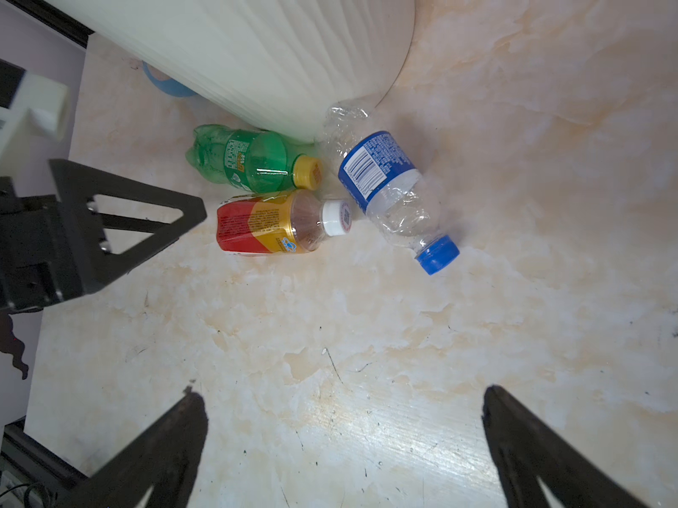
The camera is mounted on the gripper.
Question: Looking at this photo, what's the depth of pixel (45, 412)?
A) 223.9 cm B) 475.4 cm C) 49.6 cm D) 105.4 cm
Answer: C

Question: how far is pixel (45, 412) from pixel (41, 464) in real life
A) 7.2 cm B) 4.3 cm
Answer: A

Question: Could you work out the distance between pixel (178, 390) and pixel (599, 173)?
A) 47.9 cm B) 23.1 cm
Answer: A

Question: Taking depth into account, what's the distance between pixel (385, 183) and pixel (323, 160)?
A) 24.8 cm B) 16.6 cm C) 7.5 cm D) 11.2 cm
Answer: D

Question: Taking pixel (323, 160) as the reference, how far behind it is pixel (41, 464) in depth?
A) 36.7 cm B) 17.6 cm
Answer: B

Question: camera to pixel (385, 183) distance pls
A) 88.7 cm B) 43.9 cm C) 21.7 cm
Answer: C

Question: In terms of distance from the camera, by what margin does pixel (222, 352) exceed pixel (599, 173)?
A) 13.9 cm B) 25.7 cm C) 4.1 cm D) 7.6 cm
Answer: A

